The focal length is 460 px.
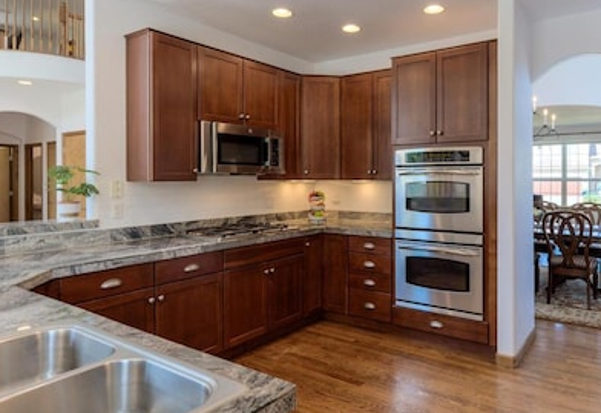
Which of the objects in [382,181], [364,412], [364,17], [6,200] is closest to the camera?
[364,412]

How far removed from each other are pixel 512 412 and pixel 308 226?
2.47 m

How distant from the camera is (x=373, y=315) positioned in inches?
154

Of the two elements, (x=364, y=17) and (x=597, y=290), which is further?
(x=597, y=290)

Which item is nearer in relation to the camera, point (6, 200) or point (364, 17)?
point (364, 17)

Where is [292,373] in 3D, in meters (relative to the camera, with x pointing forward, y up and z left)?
(3.15, -1.15, 0.05)

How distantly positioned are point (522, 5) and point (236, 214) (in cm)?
289

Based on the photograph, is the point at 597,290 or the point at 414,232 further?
the point at 597,290

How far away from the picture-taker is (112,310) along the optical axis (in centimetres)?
270

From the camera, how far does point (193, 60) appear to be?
11.6 ft

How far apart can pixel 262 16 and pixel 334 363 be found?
106 inches

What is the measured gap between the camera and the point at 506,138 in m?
3.15

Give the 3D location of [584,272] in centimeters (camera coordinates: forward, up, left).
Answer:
(429, -65, -283)

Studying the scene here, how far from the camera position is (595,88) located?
6592 mm

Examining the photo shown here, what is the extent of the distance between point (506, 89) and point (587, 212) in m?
5.19

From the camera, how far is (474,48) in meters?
3.37

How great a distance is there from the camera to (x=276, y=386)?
101 centimetres

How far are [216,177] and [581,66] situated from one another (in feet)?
18.9

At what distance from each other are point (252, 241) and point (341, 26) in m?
1.91

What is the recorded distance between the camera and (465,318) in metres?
3.39

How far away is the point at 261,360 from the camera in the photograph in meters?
3.43

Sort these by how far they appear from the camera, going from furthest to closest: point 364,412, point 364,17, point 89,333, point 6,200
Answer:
point 6,200 > point 364,17 > point 364,412 > point 89,333

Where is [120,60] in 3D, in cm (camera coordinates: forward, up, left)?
(345, 101, 123)
